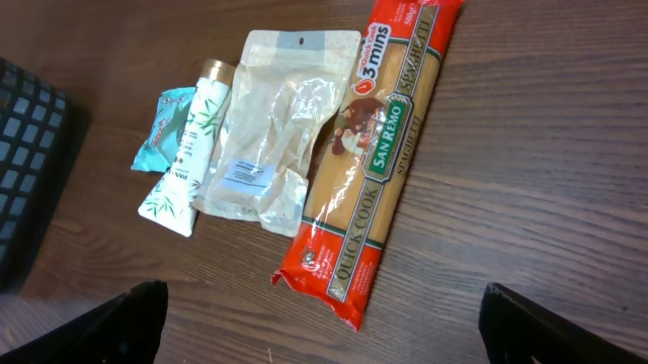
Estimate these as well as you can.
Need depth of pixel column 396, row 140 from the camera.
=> 28.1 cm.
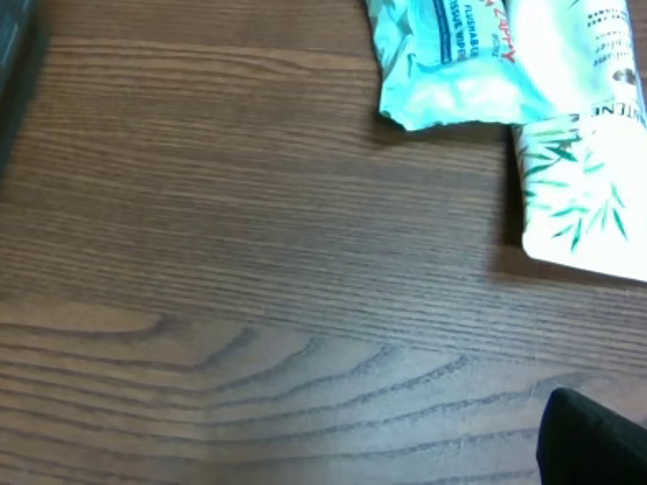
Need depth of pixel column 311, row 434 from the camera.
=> 22.7 cm.
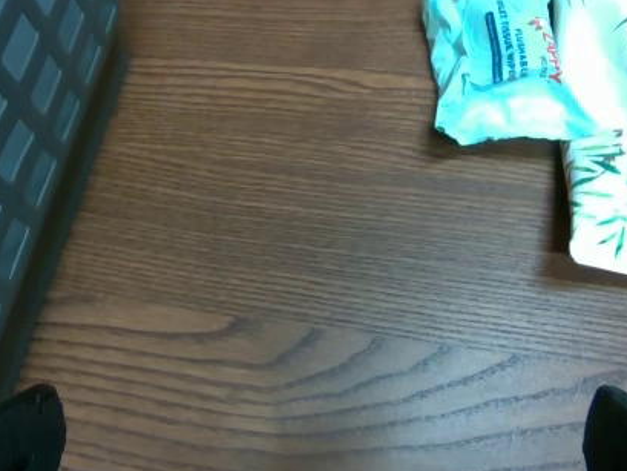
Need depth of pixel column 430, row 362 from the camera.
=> 23.1 cm.
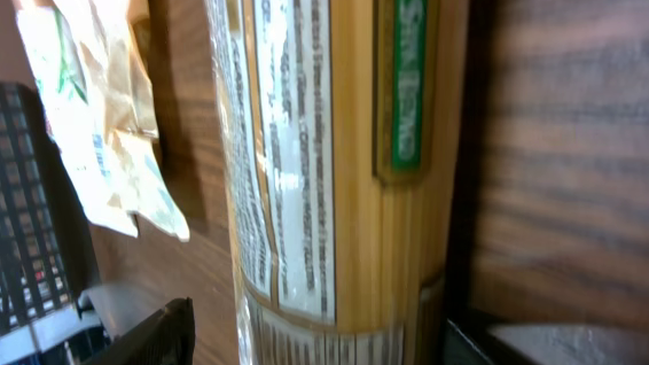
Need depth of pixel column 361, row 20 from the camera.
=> 5.6 cm.
